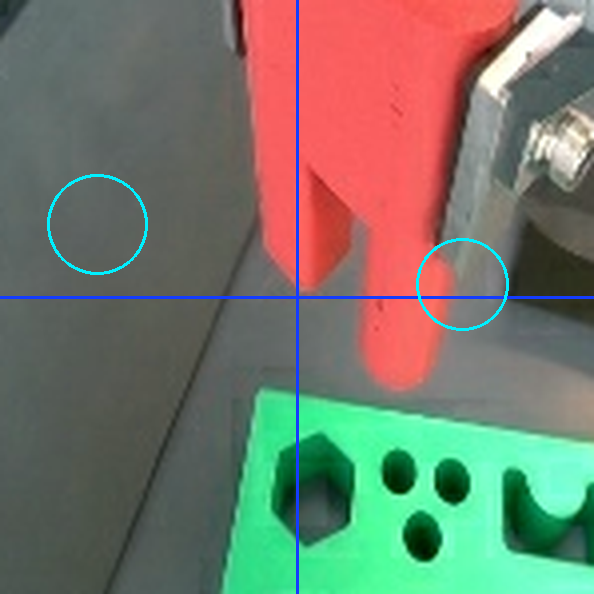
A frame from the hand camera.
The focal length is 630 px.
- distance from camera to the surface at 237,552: 37 cm.
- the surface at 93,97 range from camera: 44 cm.
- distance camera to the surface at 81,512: 40 cm.
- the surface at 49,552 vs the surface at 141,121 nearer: The surface at 49,552.
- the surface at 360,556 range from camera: 36 cm.
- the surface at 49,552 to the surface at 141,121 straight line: 23 cm.
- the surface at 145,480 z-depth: 43 cm.
